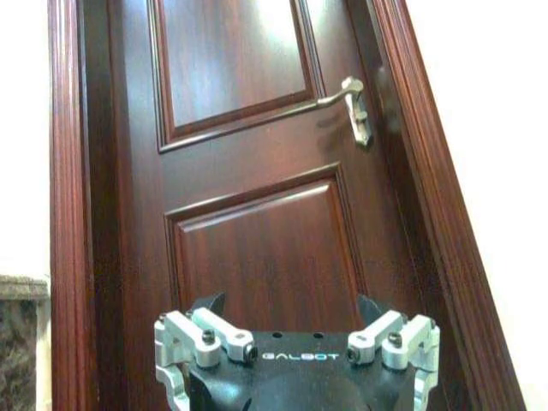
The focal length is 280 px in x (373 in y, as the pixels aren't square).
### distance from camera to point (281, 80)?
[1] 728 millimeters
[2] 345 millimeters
1

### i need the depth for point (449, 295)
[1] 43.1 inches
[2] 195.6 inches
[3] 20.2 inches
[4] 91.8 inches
3

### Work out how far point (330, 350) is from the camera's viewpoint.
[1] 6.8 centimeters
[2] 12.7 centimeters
2

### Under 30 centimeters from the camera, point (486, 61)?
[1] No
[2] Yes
1

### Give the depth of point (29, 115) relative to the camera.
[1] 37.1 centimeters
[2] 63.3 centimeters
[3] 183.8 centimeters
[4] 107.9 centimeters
2

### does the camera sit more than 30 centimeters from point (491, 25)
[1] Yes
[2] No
1

